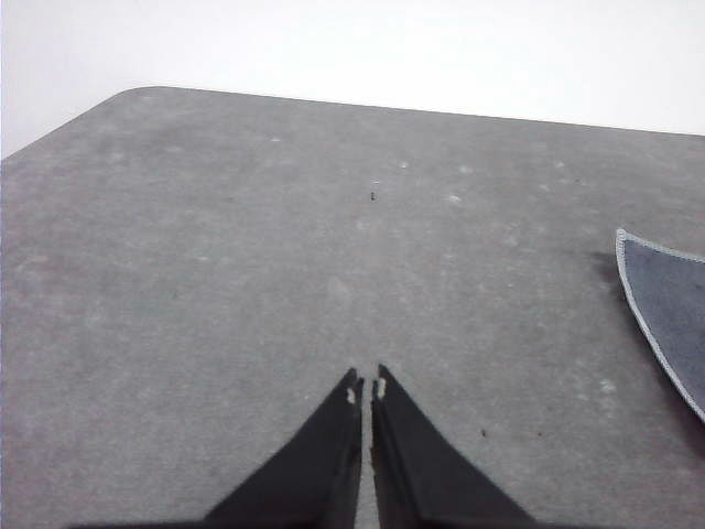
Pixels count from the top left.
In camera coordinates, pixel (632,281) has a depth of 14.8 inches.
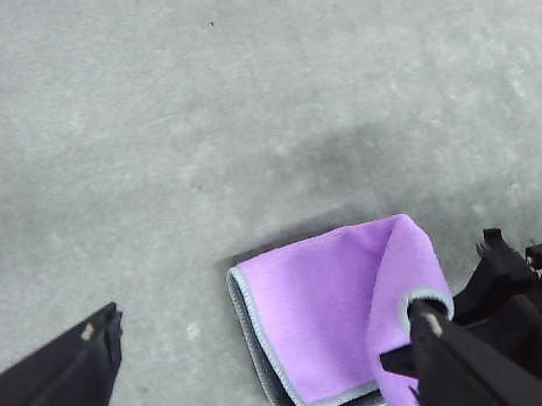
In camera coordinates, pixel (267,22) has a depth of 16.7 inches.
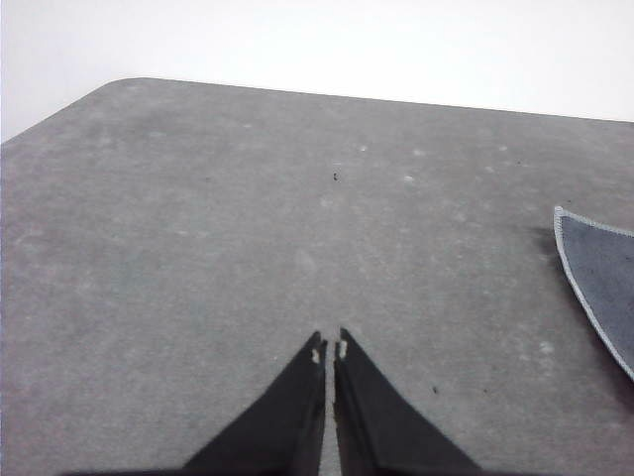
In camera coordinates, pixel (170,26) has a depth of 25.7 inches.
